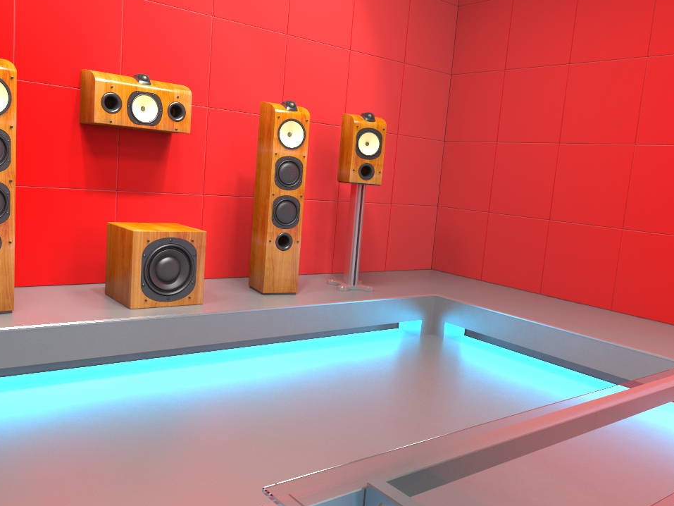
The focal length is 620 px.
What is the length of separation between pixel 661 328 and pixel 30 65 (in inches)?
138

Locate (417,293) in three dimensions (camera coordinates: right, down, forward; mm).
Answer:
(499, 249, 3839)

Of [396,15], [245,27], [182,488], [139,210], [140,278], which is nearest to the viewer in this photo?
[182,488]

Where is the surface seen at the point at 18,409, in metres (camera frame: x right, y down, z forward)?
(-1.15, 0.57, 2.26)

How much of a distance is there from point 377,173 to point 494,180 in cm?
118

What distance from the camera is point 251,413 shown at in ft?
7.86

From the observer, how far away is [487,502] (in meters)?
0.49

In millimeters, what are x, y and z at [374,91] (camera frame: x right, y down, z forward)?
(258, -1111, 4321)

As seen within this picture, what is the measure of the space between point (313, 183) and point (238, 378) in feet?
5.57

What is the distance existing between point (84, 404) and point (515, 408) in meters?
1.76

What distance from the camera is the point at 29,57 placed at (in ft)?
9.80

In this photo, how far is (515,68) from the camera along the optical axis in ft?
14.1

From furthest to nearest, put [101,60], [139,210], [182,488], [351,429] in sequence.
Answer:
[139,210] > [101,60] > [351,429] > [182,488]

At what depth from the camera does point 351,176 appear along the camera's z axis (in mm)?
3644

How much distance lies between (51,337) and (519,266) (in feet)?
9.91

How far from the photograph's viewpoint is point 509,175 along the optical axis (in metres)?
4.36

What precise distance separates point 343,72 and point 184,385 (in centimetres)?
240

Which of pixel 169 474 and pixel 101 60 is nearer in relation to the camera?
pixel 169 474

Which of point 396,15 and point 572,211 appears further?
point 396,15

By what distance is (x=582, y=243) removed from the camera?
3.93 metres

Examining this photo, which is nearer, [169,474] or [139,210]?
[169,474]

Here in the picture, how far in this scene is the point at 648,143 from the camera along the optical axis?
11.8 ft

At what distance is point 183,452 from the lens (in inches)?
79.9
